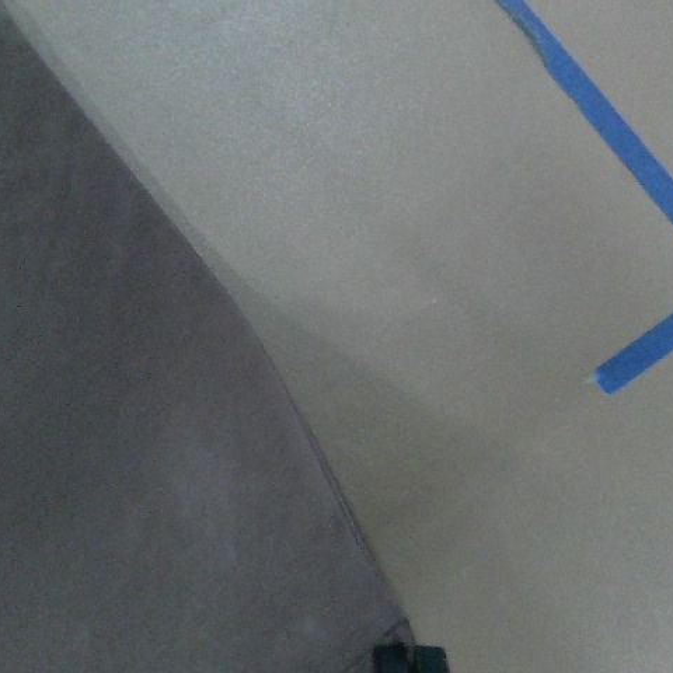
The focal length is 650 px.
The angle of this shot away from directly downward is 9 degrees.
